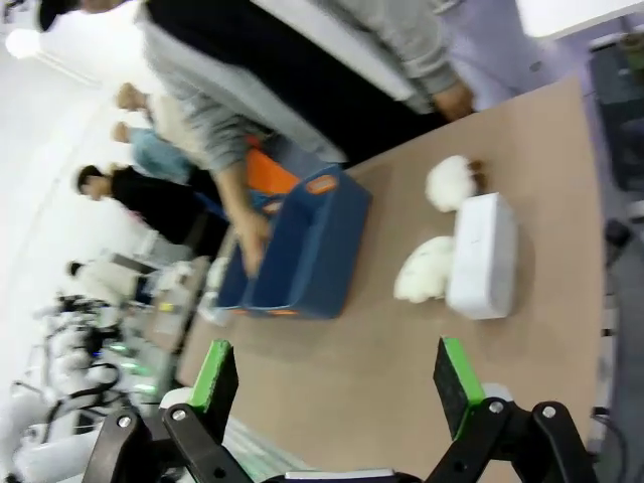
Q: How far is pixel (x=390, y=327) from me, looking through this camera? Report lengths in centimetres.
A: 51.0
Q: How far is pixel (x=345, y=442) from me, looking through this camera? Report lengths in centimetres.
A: 47.2
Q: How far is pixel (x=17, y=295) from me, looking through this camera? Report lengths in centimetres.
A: 322.9
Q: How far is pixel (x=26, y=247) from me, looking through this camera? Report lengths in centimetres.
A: 333.5
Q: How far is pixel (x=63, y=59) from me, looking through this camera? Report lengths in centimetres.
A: 321.2
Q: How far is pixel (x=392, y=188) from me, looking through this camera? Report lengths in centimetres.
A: 64.9
